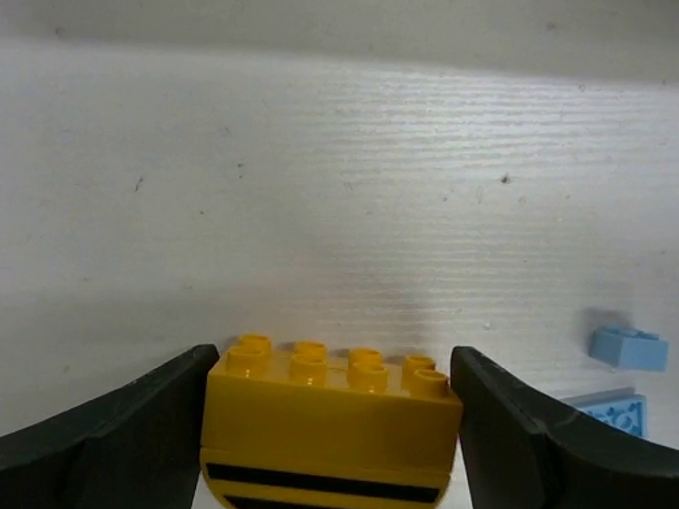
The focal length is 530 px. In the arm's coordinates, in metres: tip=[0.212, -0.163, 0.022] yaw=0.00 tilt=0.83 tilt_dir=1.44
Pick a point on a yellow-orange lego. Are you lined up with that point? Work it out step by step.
Yellow-orange lego: pixel (322, 441)
Spot straight below the gripper: (341, 357)
Error right in the image: about -0.007 m
Error up in the image: about -0.017 m
Image right, in the arm's axes = (cos(yaw), sin(yaw)) = (cos(0.00), sin(0.00)) = (1.000, 0.000)
Image up, in the arm's axes = (-sin(yaw), cos(yaw)) = (0.000, 1.000)
Move = error right * image right + error up * image up = -0.007 * (1.000, 0.000) + (-0.017) * (0.000, 1.000) = (-0.007, -0.017) m
Goal = tip + move = (0.212, -0.163) + (-0.007, -0.017) = (0.205, -0.180) m
Length of the move = sqrt((-0.007)^2 + (-0.017)^2) = 0.018 m
Lined up (within 0.02 m)? 0.018 < 0.02, so yes
